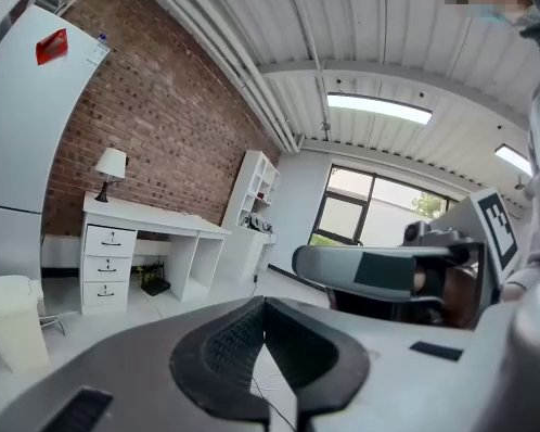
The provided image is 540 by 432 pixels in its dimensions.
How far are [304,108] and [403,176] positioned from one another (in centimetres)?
244.3

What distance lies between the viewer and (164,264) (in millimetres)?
1534

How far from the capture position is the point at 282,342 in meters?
0.086

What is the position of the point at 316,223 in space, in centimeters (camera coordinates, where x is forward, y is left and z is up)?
(348.8, -99.9, -15.3)

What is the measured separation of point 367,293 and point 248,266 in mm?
2432

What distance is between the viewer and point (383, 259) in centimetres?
8.8

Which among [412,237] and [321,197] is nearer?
[412,237]

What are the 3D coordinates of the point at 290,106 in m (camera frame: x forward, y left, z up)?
(2.570, -0.366, 1.921)

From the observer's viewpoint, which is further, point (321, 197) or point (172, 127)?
point (321, 197)

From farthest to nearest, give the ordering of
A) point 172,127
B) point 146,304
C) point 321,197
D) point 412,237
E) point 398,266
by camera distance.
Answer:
point 321,197 > point 172,127 > point 146,304 > point 412,237 > point 398,266

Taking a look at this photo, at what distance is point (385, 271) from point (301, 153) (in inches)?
150.66

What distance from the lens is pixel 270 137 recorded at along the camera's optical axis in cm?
313.2

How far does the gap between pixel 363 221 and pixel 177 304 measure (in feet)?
11.499

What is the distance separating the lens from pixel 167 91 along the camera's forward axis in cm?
120.0

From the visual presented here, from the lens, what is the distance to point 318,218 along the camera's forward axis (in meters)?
3.518

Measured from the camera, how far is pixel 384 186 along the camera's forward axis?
3.167 meters

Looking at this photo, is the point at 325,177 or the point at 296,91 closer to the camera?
the point at 296,91

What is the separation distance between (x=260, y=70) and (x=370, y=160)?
2601mm

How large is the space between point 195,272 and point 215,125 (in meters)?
1.827

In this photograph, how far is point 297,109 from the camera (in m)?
2.569

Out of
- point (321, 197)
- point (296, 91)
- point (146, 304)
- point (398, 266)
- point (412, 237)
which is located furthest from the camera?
point (321, 197)

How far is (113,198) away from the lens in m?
1.066

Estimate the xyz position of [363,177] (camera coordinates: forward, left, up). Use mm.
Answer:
(3345, -2093, 855)
